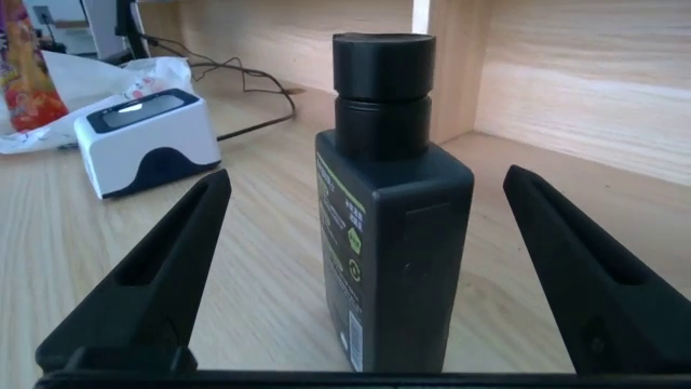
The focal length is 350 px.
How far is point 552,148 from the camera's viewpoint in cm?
37.4

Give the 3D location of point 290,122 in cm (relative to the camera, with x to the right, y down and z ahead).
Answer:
(-7.2, -10.1, 49.2)

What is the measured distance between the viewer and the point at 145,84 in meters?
0.491

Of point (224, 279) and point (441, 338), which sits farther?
point (224, 279)

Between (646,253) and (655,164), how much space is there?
0.451 ft

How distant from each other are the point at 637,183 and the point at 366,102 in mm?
319

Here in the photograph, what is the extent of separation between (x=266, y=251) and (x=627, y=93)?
13.58 inches

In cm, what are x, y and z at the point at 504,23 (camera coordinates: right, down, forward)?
(17.6, -18.6, 37.6)

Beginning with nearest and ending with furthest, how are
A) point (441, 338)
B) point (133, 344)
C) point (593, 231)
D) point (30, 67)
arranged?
point (133, 344) < point (593, 231) < point (441, 338) < point (30, 67)

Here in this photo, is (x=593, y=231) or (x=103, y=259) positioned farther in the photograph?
(x=103, y=259)

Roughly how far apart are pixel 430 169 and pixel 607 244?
0.157ft

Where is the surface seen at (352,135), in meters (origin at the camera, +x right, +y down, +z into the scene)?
(0.003, -0.019, 0.111)

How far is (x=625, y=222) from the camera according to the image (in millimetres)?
253

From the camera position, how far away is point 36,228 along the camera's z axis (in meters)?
0.278

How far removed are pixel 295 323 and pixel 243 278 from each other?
51 millimetres

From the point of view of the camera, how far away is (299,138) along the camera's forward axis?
0.433 metres

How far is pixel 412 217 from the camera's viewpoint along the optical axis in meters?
0.101

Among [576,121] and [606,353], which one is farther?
[576,121]

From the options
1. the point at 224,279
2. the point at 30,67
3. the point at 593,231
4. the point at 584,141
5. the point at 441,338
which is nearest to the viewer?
the point at 593,231

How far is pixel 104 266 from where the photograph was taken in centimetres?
23.3

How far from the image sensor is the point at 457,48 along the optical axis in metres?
0.365

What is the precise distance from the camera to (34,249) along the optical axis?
254 mm

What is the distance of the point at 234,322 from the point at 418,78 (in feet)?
0.508
